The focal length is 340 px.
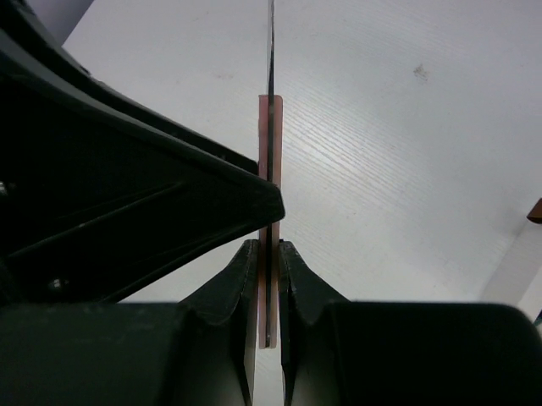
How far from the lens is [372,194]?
1.146ft

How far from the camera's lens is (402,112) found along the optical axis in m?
0.357

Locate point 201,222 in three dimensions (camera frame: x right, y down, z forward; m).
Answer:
(-0.022, 0.007, 0.111)

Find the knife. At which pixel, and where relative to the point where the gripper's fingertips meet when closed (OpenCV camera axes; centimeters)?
(269,152), offset (0.1, -3.9, -2.4)

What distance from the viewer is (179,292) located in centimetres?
38.5

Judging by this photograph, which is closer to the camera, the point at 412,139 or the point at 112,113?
the point at 112,113

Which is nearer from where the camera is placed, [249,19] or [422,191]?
[422,191]

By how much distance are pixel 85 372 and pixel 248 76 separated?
0.420 meters

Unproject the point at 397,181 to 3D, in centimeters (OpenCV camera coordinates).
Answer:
(13.4, -2.1, 34.5)

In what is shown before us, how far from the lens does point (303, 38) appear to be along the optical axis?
0.403 metres

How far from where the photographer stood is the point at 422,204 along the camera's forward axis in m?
0.335

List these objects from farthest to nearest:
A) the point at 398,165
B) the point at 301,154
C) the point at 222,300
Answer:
the point at 301,154 > the point at 398,165 > the point at 222,300

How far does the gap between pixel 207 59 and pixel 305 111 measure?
0.155 m

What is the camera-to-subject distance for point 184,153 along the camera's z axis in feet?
0.332

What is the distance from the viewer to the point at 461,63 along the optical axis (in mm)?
350

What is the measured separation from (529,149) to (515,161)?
18 millimetres

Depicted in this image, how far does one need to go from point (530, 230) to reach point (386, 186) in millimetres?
134

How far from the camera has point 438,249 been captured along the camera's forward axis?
0.323 m
